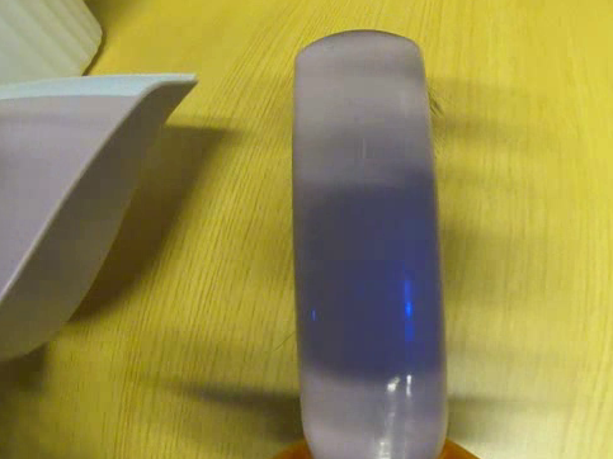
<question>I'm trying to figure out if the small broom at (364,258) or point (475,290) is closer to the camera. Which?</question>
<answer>The small broom at (364,258)</answer>
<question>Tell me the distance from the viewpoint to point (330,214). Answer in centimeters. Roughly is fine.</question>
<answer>Around 9 centimeters</answer>
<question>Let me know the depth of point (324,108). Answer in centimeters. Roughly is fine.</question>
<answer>Around 10 centimeters</answer>
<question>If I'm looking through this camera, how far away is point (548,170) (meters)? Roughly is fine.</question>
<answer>Around 0.16 meters</answer>
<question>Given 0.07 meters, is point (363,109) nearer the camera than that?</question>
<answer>Nope</answer>
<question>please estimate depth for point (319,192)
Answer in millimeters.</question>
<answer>Around 97 millimeters</answer>
